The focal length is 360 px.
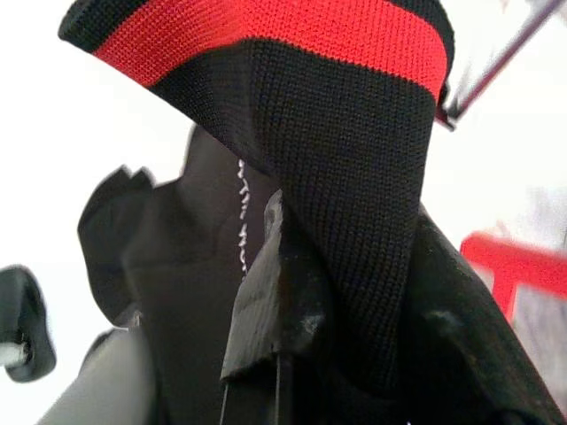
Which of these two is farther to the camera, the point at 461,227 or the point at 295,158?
the point at 461,227

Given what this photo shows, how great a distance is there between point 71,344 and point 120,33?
0.681 meters

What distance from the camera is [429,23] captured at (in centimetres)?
6.4

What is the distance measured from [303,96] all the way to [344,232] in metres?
0.024

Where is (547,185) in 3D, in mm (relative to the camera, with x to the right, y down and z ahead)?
(596, -45, 787)

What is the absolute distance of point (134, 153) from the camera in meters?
0.621

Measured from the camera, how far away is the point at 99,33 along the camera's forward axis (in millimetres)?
72

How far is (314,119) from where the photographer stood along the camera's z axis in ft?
0.198

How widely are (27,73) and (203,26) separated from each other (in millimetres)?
703

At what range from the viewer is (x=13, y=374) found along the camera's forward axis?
0.590 metres

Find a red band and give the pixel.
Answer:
[346, 177]

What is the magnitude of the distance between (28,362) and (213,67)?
28.60 inches

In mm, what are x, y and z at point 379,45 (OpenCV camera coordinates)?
(17, -28, 62)

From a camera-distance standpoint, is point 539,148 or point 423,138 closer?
point 423,138

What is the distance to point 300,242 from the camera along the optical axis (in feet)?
0.202

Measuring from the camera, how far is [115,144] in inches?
24.31

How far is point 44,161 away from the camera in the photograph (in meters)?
0.603
